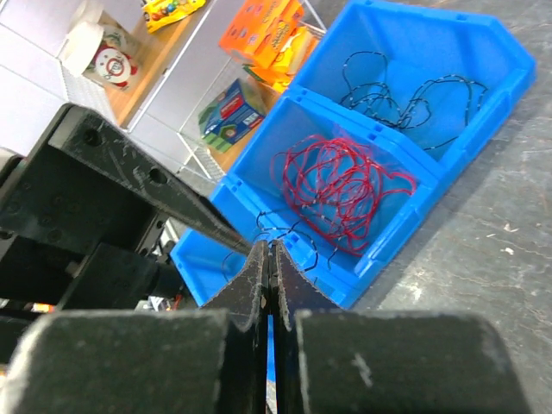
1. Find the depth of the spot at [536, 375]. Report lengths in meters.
I'd estimate 0.307 meters.
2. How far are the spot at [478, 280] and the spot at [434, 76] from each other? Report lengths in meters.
Around 0.280 meters, point to point.
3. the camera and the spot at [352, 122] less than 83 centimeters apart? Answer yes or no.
yes
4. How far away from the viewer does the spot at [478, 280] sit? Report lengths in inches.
About 14.1 inches.
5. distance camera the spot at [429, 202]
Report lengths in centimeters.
37.7 centimeters, roughly.
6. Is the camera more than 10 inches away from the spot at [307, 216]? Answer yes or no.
yes
